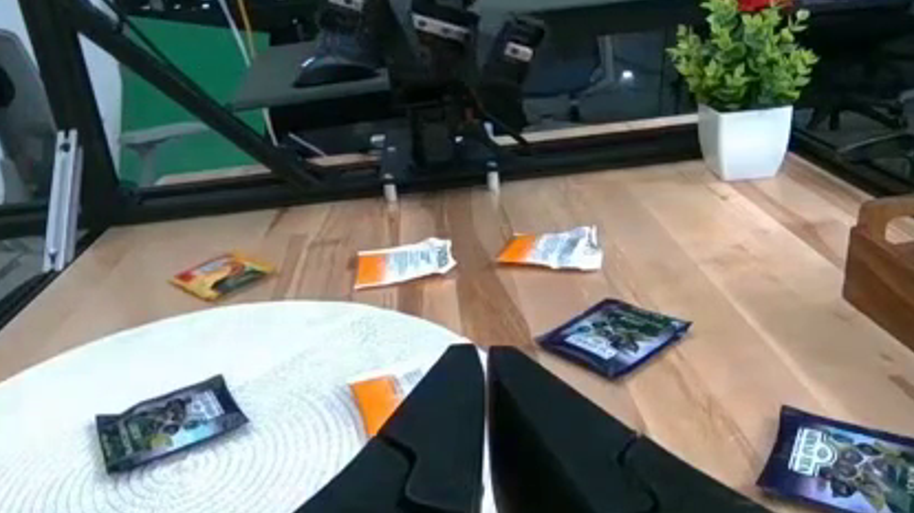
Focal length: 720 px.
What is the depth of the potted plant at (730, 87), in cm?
65.1
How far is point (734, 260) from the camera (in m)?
0.521
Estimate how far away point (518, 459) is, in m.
0.082
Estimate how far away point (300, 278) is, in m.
0.579
